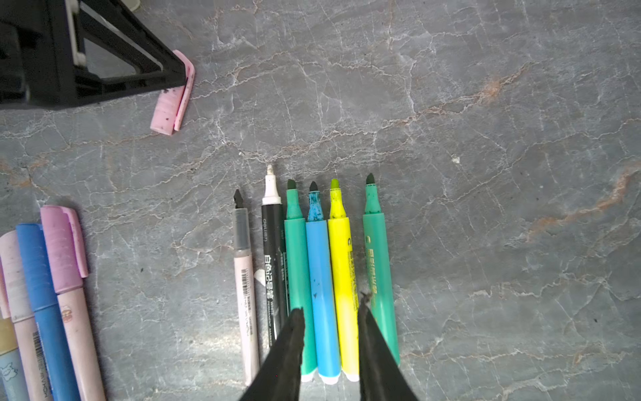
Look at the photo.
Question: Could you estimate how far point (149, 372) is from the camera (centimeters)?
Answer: about 15.8 centimeters

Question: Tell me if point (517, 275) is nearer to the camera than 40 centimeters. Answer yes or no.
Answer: yes

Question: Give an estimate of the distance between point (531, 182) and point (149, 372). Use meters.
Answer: about 0.301 meters

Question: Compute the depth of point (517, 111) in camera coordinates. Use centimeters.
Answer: about 17.0 centimeters

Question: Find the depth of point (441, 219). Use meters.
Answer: about 0.164 meters

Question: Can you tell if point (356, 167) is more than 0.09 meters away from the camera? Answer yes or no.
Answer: yes

